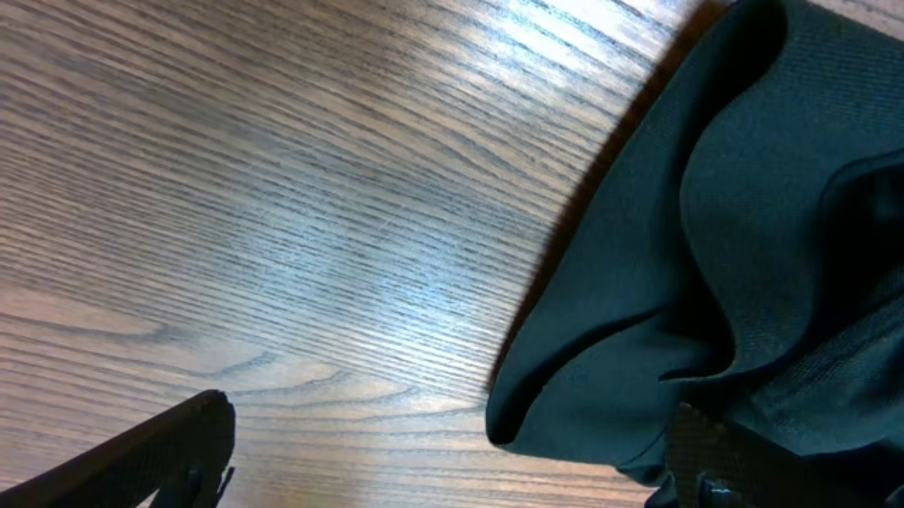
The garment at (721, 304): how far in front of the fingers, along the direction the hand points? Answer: About 7.0 cm
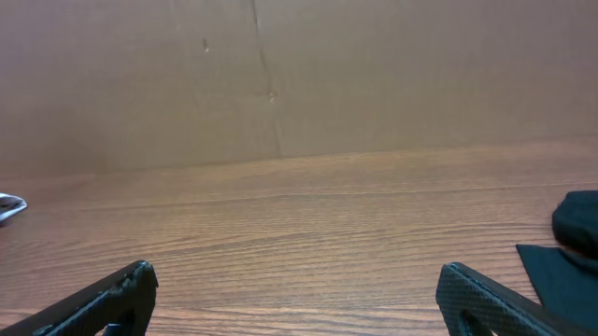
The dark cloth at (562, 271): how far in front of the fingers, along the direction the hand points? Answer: About 15.9 cm
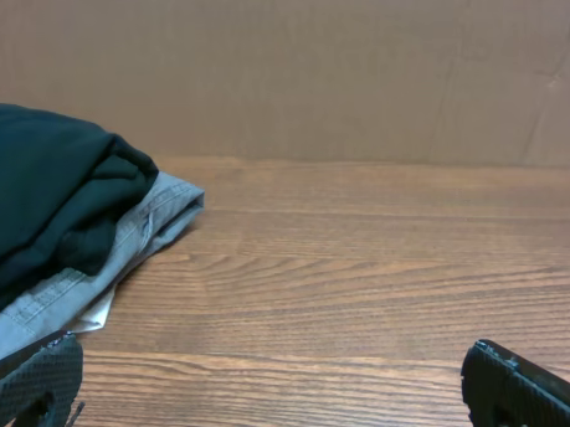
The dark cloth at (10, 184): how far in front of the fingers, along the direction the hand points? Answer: About 18.1 cm
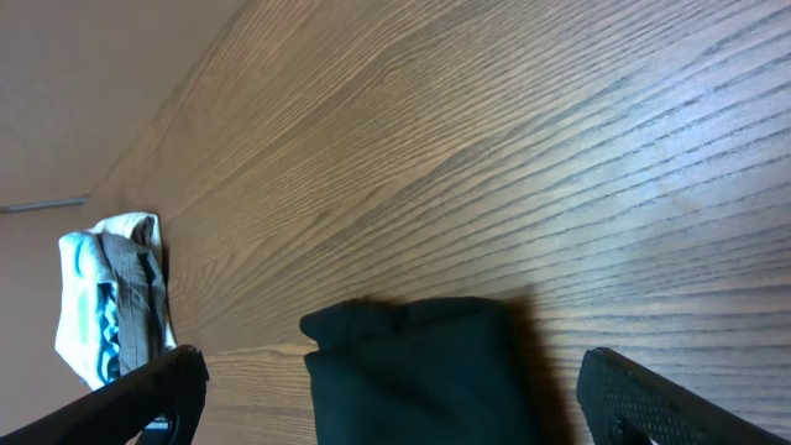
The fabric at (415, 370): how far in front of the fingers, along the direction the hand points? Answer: About 13.3 cm
